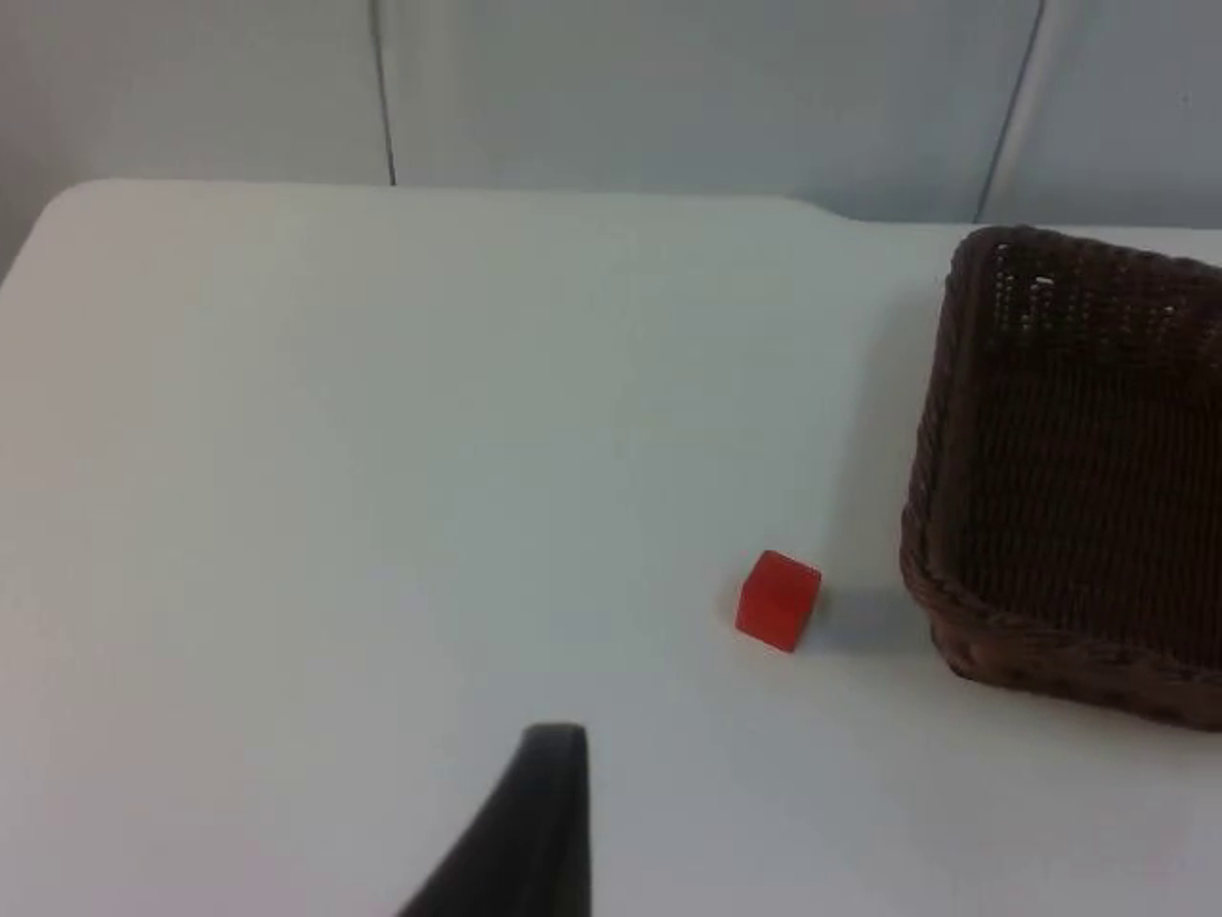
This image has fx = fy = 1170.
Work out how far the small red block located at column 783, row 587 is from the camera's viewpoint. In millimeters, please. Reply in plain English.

The z-distance from the camera to the small red block located at column 783, row 587 is 513 millimeters.

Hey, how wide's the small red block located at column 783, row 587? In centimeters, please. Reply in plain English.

Edge to edge, the small red block located at column 783, row 587 spans 3.0 centimeters.

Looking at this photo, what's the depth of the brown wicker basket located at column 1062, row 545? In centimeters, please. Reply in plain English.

The distance between the lens and the brown wicker basket located at column 1062, row 545 is 57.4 centimeters.

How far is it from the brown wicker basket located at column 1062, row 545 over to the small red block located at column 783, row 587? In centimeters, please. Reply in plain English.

The real-world distance between the brown wicker basket located at column 1062, row 545 and the small red block located at column 783, row 587 is approximately 15.7 centimeters.

